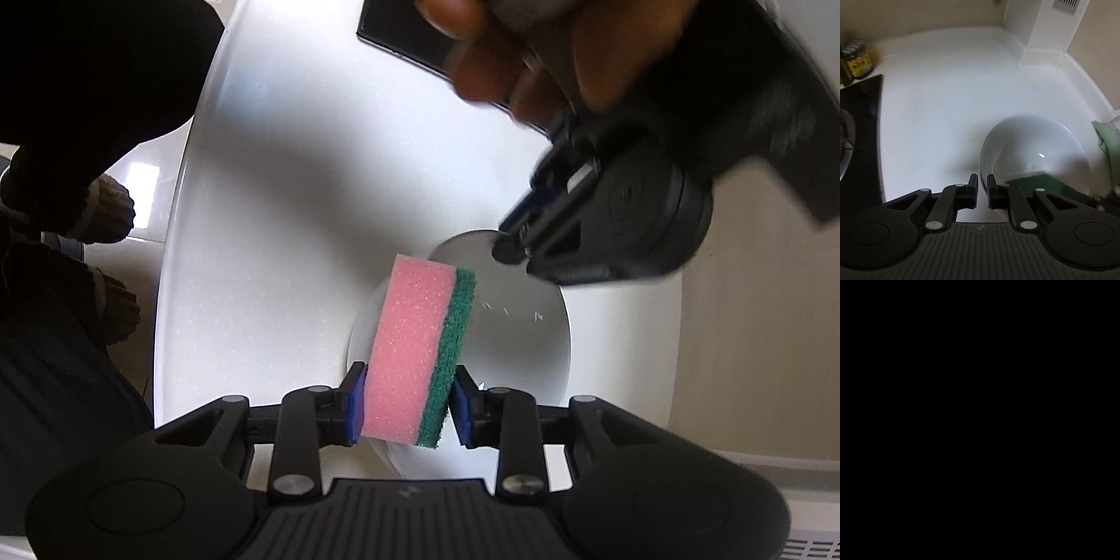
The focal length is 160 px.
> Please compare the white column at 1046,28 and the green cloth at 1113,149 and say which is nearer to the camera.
The green cloth
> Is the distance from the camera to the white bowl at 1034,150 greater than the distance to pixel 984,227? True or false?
True
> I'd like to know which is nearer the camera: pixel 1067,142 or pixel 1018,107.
Pixel 1067,142
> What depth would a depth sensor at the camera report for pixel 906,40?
14.3 inches
